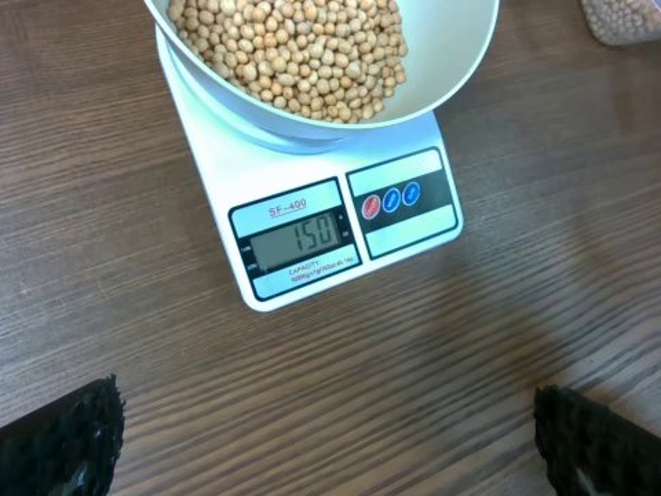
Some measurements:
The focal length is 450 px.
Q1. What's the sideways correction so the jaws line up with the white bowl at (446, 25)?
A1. Something like 5.6 centimeters right.

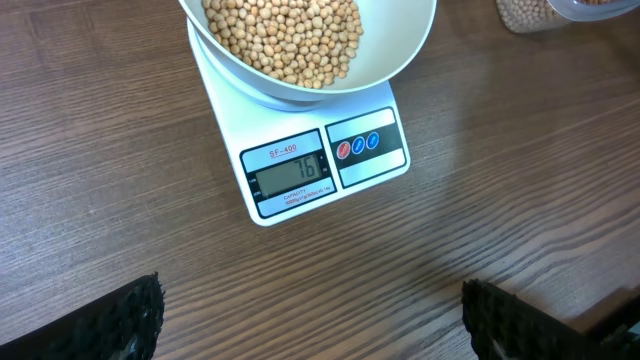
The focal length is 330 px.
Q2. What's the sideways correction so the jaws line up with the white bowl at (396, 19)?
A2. Something like 5.5 centimeters right.

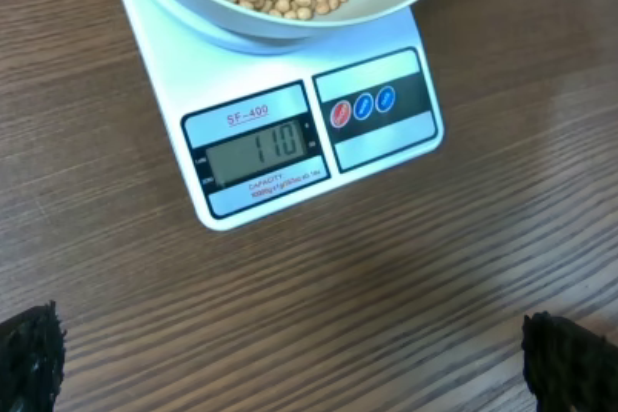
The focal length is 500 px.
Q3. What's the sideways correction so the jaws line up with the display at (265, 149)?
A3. Something like 2.1 centimeters left.

